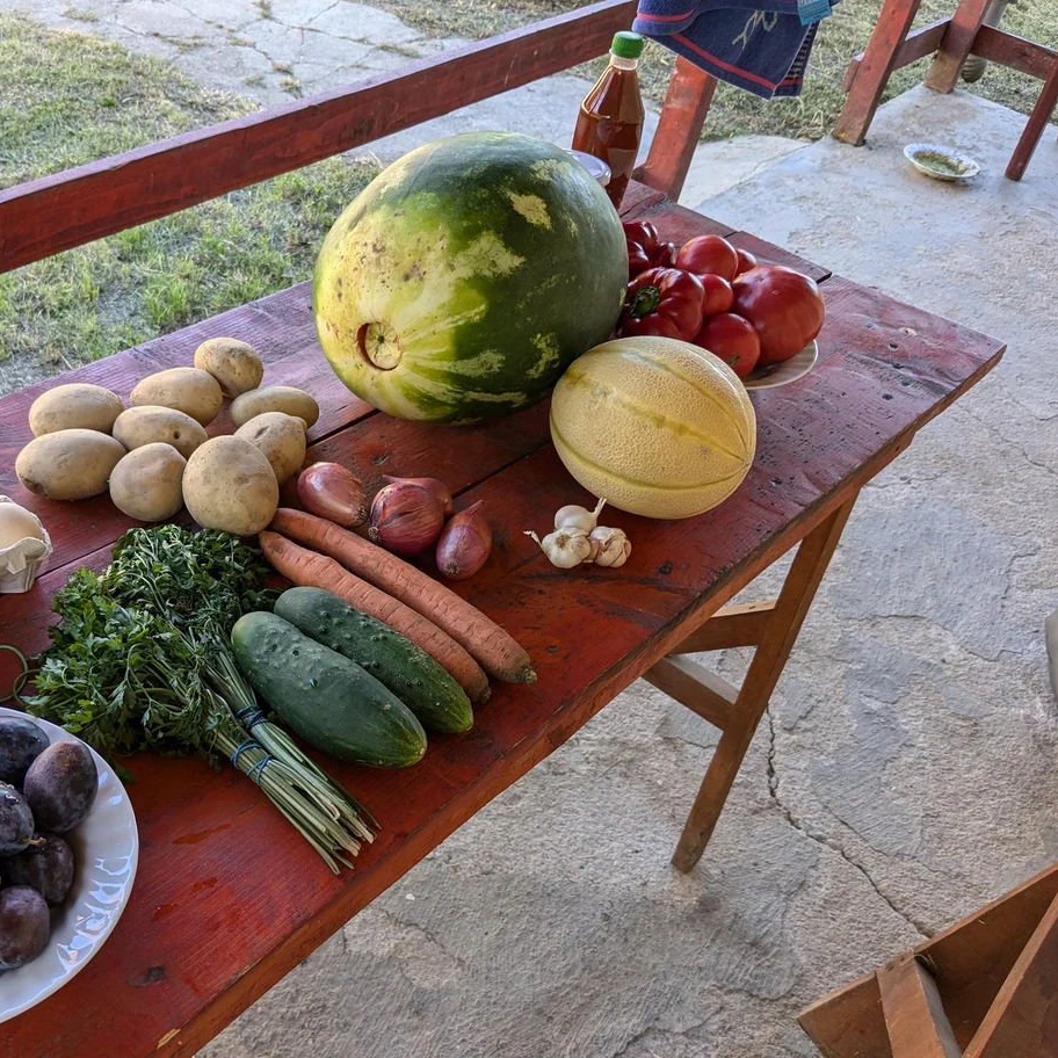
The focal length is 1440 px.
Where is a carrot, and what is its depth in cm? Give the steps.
Position in the image: (412, 592)
Endpoints: (282, 507), (533, 669)
Apparent span = √((533 - 282)² + (669 - 507)²) = 299 px
Physical span ≈ 20.6 cm
Distance = focal length × physical span / apparent span = 1440 × 20.6 / 299 = 99.2 cm
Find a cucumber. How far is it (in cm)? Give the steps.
Position in the image: (379, 657)
Endpoints: (285, 591), (471, 720)
Apparent span = √((471 - 285)² + (720 - 591)²) = 226 px
Physical span ≈ 14.5 cm
Distance = focal length × physical span / apparent span = 1440 × 14.5 / 226 = 92.4 cm
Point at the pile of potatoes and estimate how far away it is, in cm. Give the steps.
Position in the image: (175, 442)
Endpoints: (16, 458), (305, 433)
Apparent span = √((305 - 16)² + (458 - 433)²) = 290 px
Physical span ≈ 21.4 cm
Distance = focal length × physical span / apparent span = 1440 × 21.4 / 290 = 106.3 cm
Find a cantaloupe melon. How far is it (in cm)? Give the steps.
Position in the image: (654, 426)
Endpoints: (552, 393), (753, 458)
Apparent span = √((753 - 552)² + (458 - 393)²) = 211 px
Physical span ≈ 15.4 cm
Distance = focal length × physical span / apparent span = 1440 × 15.4 / 211 = 105.1 cm
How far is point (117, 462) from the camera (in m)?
1.057
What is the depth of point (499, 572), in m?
1.057
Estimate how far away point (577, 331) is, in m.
1.084
